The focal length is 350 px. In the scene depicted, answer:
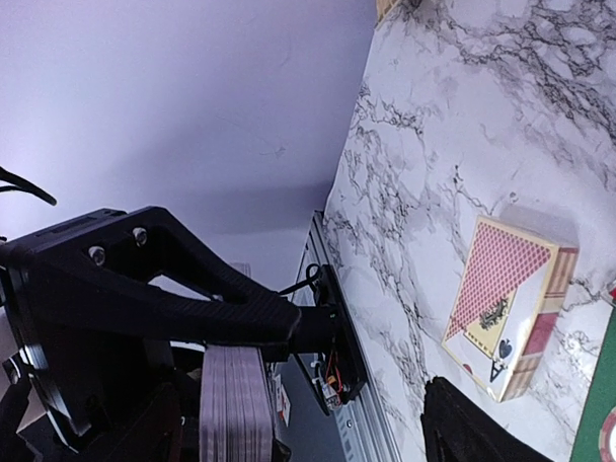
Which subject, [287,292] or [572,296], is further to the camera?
[287,292]

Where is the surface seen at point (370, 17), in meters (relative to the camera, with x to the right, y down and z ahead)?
(0.087, -0.293, 0.415)

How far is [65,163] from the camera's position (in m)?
0.463

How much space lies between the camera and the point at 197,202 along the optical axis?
0.557 m

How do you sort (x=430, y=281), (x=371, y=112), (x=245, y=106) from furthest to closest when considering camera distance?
1. (x=245, y=106)
2. (x=371, y=112)
3. (x=430, y=281)

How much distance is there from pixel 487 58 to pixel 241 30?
0.326 meters

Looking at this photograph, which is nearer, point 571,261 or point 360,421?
point 571,261

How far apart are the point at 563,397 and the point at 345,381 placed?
0.935ft

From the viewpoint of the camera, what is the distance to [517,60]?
0.179m

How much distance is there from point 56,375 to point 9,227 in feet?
2.124

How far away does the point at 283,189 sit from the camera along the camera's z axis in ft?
1.881

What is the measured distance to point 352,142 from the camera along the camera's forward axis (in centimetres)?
45.8

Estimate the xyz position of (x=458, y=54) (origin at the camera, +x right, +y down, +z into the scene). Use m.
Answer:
(0.121, -0.141, 0.238)

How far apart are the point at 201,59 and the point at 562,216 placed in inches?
17.59

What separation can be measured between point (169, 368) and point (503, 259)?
18.5 centimetres

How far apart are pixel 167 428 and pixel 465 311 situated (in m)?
0.177

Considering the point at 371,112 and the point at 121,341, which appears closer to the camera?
the point at 121,341

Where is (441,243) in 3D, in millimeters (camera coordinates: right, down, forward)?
(104, 10, 259)

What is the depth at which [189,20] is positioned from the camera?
0.381 metres

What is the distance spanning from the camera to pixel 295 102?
0.484 metres

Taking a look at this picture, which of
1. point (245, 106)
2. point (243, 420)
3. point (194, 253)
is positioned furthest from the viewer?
point (245, 106)

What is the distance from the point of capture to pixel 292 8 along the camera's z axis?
395mm

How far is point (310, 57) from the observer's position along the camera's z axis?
444mm
